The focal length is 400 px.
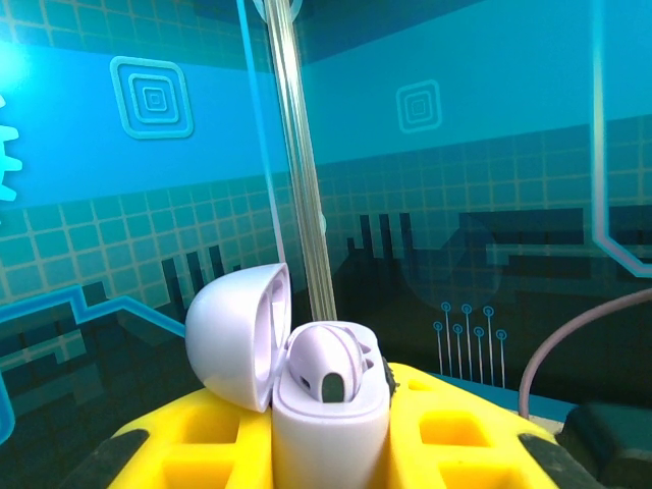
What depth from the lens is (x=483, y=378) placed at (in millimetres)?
686

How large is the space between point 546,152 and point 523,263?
16.6 centimetres

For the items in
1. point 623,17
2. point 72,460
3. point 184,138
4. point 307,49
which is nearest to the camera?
point 623,17

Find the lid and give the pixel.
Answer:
(238, 335)

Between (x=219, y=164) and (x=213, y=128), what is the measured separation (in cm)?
6.0

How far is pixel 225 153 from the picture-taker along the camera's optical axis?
2.265 feet

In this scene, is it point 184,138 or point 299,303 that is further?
point 299,303

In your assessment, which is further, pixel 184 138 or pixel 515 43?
pixel 184 138

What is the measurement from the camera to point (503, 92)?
1.848 feet

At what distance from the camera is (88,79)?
1.714 feet

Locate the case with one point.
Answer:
[326,438]

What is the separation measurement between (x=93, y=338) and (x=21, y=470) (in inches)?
6.30

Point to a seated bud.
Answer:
(328,369)

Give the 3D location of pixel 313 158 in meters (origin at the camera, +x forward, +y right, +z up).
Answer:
(0.803, -0.026, 0.173)

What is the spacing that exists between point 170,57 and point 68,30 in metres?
0.140

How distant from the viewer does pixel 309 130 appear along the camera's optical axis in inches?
31.29

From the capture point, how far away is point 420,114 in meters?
0.648

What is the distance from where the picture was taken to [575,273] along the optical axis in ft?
1.839

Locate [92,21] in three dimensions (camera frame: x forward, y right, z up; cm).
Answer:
(52.7, -31.4, 29.8)

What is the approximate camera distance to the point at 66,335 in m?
0.502
